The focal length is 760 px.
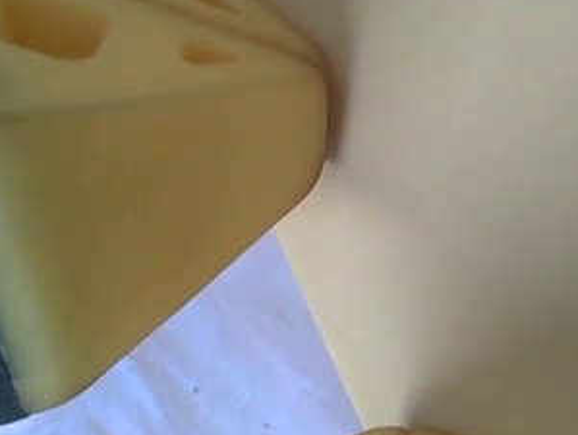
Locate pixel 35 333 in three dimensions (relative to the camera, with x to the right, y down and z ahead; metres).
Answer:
(-0.021, 0.010, 0.069)

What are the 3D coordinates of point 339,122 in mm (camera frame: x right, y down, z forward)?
(6, -11, 86)

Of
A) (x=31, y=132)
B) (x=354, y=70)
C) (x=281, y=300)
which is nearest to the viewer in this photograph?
(x=31, y=132)

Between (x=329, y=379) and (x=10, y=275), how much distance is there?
49 millimetres

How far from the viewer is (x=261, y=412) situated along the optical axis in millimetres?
115

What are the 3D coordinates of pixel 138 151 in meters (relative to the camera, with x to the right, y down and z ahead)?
(-0.012, -0.006, 0.066)

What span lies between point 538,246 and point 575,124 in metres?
0.013

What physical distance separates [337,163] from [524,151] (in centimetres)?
2.5

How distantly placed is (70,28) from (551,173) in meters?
0.046

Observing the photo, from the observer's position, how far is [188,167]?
71 mm

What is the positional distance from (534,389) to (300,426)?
1.64 inches

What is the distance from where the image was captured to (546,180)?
69 millimetres

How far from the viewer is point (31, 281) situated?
0.213 feet

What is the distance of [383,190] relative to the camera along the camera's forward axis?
84 mm

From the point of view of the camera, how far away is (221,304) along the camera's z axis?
0.377 feet

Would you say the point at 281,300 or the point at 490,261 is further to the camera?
the point at 281,300

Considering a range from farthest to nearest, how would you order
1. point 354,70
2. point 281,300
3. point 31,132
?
1. point 281,300
2. point 354,70
3. point 31,132

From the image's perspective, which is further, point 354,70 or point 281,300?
point 281,300

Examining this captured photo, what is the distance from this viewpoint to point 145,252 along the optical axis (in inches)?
2.84

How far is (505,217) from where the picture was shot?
0.073 m

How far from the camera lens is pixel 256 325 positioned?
110 mm

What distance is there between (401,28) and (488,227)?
22 millimetres
